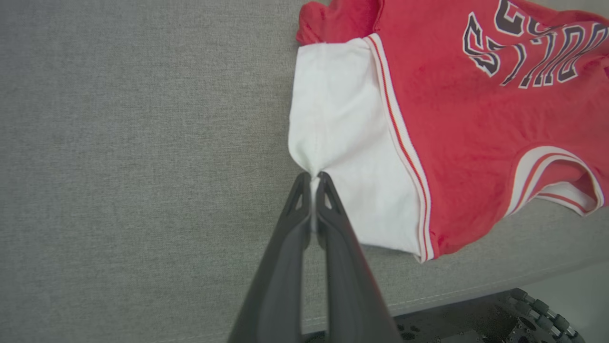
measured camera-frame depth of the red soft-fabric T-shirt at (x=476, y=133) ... 193 mm
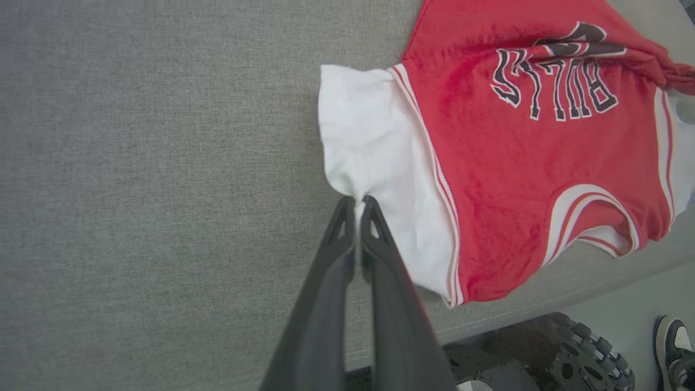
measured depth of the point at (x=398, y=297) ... 64 mm
